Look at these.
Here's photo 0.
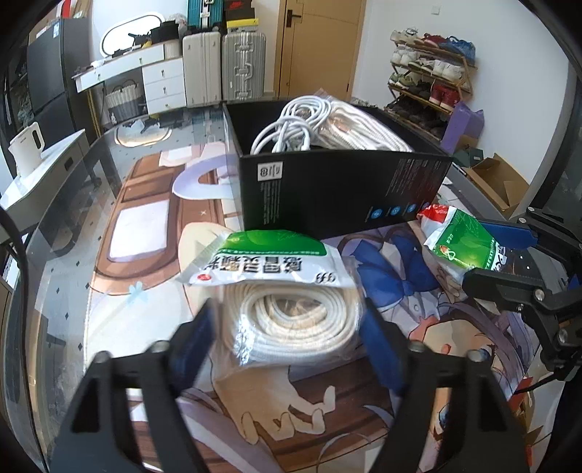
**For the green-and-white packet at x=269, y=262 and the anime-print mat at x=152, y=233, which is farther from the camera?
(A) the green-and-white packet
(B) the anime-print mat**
(B)

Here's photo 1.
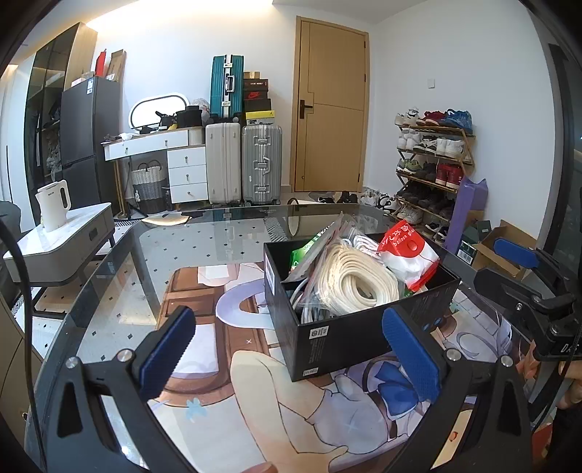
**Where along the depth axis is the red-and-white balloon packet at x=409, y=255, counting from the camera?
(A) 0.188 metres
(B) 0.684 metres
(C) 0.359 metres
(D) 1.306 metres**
(A)

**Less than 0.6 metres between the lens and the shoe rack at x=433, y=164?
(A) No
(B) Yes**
(A)

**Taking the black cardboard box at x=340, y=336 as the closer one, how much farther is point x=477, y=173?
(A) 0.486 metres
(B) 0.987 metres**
(B)

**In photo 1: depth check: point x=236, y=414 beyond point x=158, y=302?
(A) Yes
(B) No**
(B)

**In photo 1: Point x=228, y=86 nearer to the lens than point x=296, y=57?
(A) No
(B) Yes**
(B)

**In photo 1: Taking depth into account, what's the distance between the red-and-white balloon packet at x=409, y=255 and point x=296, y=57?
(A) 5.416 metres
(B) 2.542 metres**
(B)

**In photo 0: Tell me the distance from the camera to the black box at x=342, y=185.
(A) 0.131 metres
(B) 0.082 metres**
(A)

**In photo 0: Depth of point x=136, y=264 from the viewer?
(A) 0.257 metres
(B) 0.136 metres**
(B)

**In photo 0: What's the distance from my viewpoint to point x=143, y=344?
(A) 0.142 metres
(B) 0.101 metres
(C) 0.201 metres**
(B)

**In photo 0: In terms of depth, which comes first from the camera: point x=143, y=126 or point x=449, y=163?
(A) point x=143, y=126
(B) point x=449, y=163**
(B)

